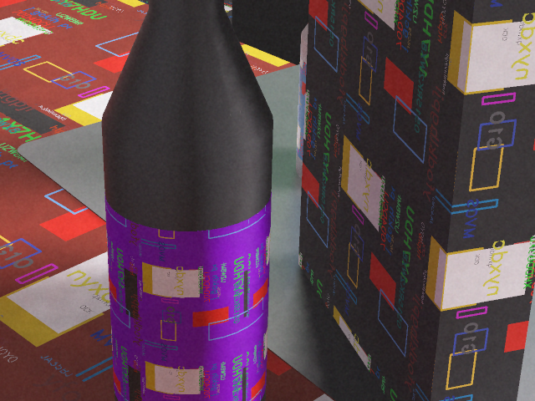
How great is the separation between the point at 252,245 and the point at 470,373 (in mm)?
141

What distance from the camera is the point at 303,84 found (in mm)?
856

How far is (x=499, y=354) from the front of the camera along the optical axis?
0.61 meters

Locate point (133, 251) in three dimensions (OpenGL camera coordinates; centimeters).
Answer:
(-5.9, -2.3, -54.3)

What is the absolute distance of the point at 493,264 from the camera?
1.912ft

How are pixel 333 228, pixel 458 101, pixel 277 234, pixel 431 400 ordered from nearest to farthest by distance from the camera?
pixel 458 101
pixel 431 400
pixel 333 228
pixel 277 234

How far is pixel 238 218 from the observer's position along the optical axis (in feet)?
1.76

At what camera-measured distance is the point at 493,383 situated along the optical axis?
2.037 feet

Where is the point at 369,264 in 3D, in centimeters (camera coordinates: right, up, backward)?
(5.5, -3.5, -66.8)

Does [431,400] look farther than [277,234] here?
No

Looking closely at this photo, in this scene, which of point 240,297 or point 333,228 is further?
point 333,228

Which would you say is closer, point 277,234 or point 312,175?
point 312,175

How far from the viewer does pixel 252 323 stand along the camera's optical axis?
0.57 meters

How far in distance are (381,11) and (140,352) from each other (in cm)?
20.3

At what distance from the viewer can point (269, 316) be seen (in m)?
0.74

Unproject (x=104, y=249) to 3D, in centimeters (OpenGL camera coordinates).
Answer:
(-10.7, -3.2, -80.1)

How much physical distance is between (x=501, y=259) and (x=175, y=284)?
0.514 ft

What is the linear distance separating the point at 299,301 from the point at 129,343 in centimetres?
19.9

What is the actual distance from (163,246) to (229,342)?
0.06 m

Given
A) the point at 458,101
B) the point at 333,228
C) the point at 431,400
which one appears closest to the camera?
the point at 458,101

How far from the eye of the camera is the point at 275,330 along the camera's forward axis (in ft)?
2.38

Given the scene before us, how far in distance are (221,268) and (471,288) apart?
12.6 centimetres

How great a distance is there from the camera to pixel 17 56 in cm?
108.0
